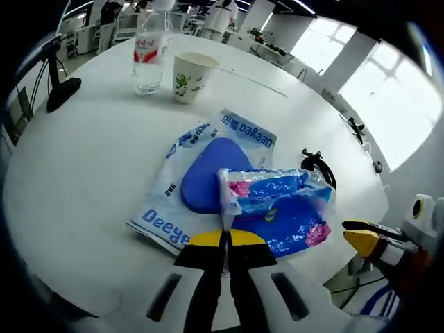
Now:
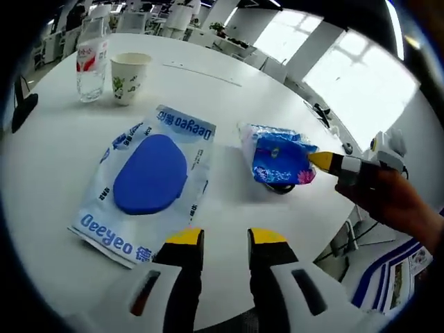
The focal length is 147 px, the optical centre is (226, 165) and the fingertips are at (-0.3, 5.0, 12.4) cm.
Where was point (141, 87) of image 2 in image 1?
[204, 88]
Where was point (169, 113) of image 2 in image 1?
[234, 118]
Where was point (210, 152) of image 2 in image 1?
[271, 160]
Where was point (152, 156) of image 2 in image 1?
[220, 158]
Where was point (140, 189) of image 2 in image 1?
[209, 188]
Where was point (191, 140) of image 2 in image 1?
[254, 147]
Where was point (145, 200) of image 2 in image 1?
[214, 200]
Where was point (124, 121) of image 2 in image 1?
[186, 118]
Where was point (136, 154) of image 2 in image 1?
[204, 154]
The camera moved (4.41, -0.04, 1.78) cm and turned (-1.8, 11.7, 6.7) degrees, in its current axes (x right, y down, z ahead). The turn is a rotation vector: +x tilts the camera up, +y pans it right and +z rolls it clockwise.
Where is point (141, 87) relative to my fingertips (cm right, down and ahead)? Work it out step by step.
In image 1: (204, 88)
Lens distortion: too large to triangulate
Depth by eye ~ 19.3 cm
Right of the camera ~ -14.6 cm
Down from the camera ~ -13.2 cm
From the fingertips = (right, down, depth) - fingertips = (-14.6, -13.2, 19.3) - (-0.3, 5.0, 12.4) = (-14.3, -18.2, 6.9) cm
Would the fingertips close on that exact spot? no
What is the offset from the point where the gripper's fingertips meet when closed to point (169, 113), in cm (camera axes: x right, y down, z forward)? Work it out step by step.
In image 1: (234, 118)
Lens distortion: too large to triangulate
Depth by eye ~ 20.2 cm
Right of the camera ~ -8.7 cm
Down from the camera ~ -7.9 cm
From the fingertips = (right, down, depth) - fingertips = (-8.7, -7.9, 20.2) - (-0.3, 5.0, 12.4) = (-8.4, -12.9, 7.8) cm
Would the fingertips close on that exact spot? no
